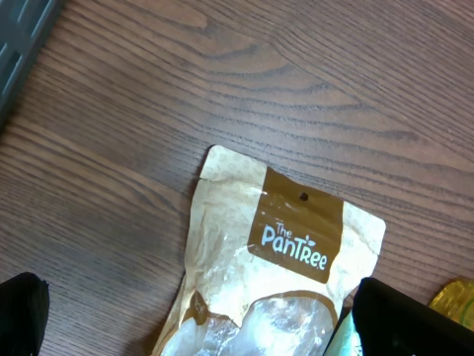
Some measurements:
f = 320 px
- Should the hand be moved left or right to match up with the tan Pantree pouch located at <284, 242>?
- Right
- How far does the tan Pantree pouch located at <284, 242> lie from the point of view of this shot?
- 21.4 centimetres
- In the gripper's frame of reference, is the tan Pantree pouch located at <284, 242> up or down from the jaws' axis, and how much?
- 6.0 centimetres down
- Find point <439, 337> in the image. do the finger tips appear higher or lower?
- Higher
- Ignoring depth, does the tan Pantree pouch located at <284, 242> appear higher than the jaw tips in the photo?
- Yes
